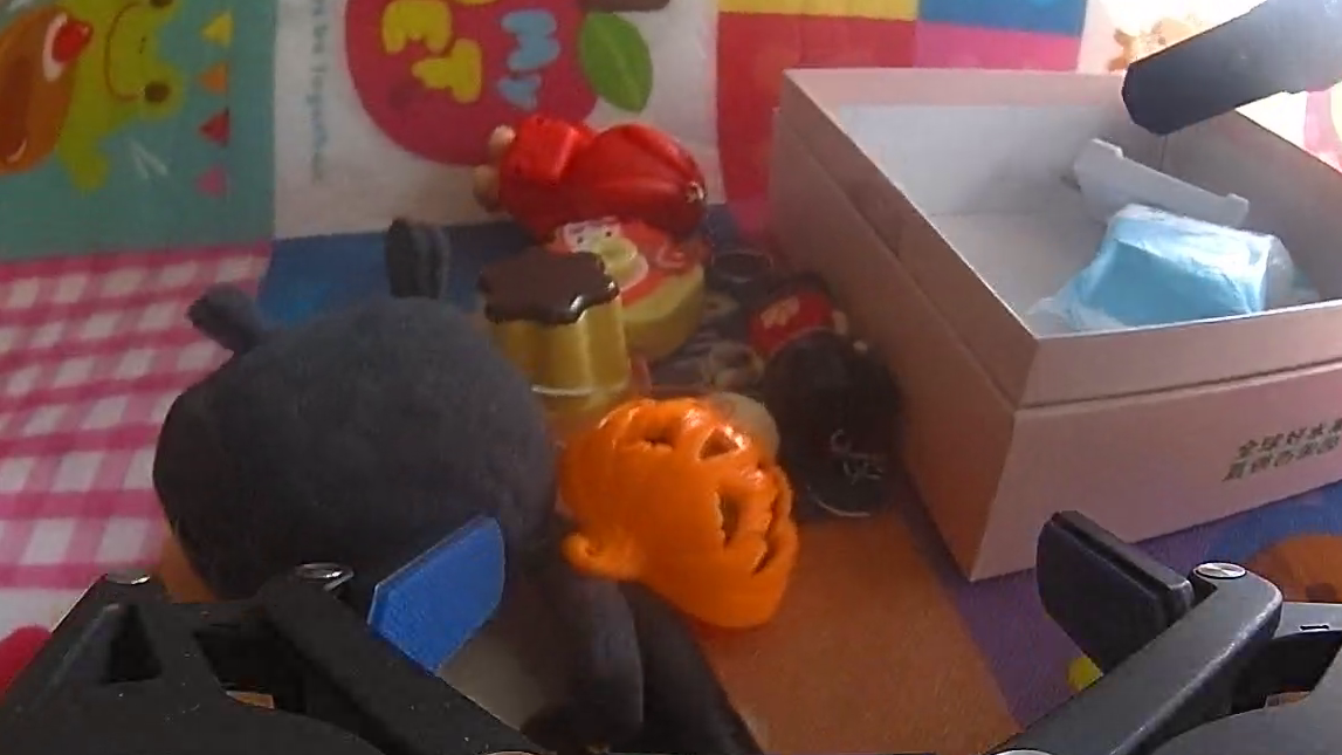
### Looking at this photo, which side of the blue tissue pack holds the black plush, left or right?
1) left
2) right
1

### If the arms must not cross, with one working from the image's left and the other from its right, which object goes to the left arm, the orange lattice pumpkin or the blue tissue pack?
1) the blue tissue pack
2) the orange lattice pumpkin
2

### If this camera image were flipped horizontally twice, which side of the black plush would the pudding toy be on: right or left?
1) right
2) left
1

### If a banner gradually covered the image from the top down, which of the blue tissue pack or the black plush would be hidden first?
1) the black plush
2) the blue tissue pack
2

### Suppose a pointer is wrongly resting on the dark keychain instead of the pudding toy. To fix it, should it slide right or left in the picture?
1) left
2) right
1

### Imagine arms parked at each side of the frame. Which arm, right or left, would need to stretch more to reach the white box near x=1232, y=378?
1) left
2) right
1

